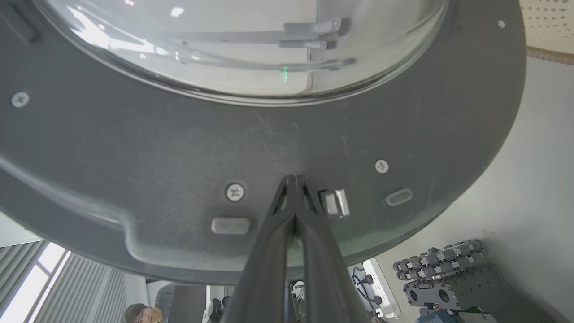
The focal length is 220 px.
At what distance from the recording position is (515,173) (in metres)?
0.387

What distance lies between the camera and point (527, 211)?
37.0 centimetres

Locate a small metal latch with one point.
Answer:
(336,202)

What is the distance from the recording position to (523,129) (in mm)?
371

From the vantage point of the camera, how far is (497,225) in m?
0.421
